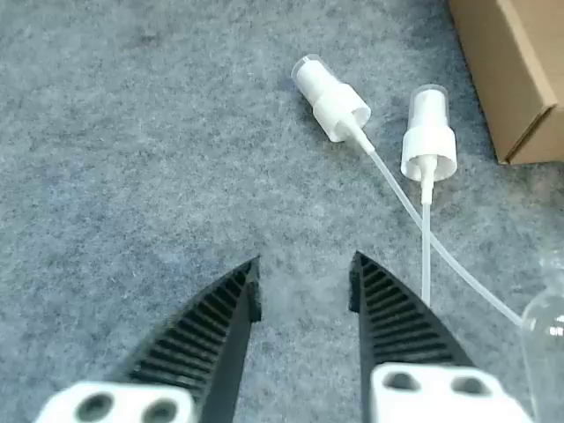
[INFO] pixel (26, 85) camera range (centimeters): 22.7
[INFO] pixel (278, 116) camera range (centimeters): 20.4
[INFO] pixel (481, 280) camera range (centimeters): 16.4
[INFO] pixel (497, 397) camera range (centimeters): 7.2
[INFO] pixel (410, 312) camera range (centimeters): 10.0
